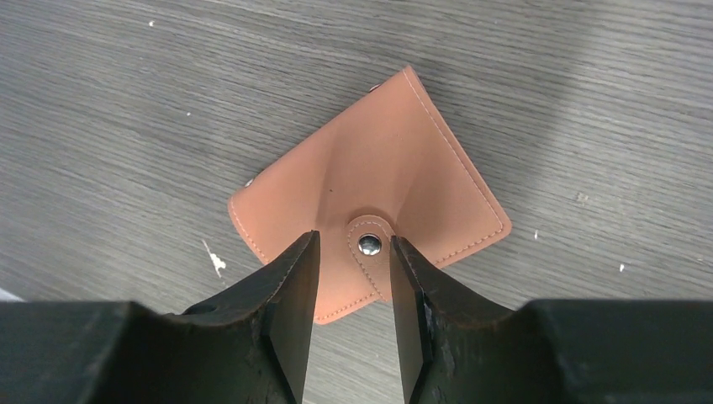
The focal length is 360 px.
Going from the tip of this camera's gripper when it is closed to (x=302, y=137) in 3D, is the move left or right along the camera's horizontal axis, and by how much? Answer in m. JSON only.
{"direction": "left", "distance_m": 0.023}

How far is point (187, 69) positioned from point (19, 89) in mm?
124

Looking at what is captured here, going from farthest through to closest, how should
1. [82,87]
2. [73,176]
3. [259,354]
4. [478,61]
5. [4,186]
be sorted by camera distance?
[4,186], [73,176], [82,87], [478,61], [259,354]

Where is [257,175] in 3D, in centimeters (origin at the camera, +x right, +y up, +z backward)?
(-4.7, 1.3, -17.0)

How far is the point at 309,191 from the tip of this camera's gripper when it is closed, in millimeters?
29

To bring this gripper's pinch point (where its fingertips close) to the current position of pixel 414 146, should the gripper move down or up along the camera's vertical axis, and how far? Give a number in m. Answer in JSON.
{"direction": "up", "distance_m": 0.038}

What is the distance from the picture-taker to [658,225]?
137mm

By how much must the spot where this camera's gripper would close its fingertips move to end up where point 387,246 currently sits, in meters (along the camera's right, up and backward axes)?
(0.015, -0.001, 0.000)

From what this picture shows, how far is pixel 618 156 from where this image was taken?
0.14 meters

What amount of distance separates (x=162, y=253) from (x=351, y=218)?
0.14 metres

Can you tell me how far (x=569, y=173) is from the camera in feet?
0.46

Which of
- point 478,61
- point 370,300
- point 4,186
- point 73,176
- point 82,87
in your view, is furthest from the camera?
point 4,186

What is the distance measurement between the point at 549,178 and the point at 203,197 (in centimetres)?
16.9

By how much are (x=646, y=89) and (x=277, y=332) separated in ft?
0.47

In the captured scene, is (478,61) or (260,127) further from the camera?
(260,127)

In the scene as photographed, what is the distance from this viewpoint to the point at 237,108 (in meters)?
0.18

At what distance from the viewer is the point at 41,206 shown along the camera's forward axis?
0.790 ft

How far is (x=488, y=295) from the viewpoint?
0.543 ft

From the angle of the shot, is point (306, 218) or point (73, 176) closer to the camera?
point (306, 218)

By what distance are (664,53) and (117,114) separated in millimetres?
249

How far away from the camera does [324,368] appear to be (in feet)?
0.68

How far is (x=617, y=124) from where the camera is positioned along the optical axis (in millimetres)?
132

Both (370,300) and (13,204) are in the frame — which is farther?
(13,204)

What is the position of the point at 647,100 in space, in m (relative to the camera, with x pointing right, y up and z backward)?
(0.102, 0.036, -0.127)

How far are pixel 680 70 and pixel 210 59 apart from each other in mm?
188

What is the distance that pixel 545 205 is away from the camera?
147mm

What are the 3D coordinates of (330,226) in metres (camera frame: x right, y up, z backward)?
(-0.012, -0.010, -0.156)
